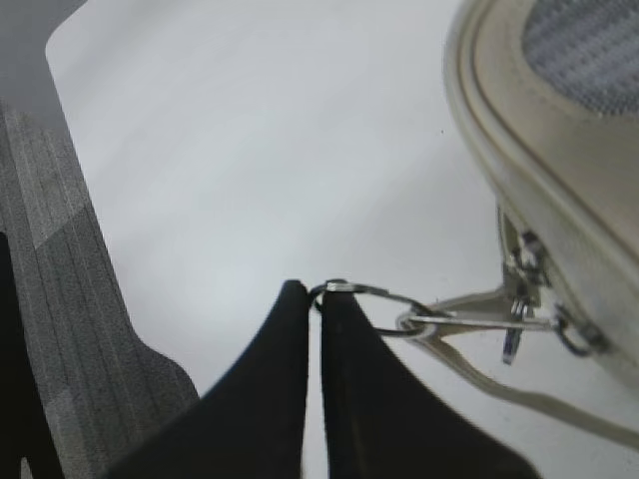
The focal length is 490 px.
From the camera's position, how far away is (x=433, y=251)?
193 millimetres

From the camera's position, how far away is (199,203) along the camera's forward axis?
26.2cm

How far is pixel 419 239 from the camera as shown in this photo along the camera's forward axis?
0.647 feet

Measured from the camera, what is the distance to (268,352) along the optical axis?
0.09m

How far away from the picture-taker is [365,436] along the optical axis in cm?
6.2

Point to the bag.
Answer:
(519, 150)

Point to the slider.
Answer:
[521, 261]

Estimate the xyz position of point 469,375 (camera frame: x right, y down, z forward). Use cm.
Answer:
(5.2, 5.4, 17.2)

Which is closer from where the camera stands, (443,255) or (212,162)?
(443,255)

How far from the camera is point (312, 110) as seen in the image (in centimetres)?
24.7

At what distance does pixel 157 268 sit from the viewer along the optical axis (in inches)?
10.28

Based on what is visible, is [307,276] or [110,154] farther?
[110,154]

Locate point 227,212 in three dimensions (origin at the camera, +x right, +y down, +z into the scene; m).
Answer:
(-0.048, -0.005, 0.250)

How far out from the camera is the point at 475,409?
0.548ft

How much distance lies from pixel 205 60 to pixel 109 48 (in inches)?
4.00

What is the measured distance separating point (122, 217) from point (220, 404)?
0.789 ft

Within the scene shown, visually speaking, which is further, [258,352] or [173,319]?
[173,319]

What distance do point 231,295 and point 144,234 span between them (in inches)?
3.02

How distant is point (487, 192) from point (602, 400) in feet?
0.26
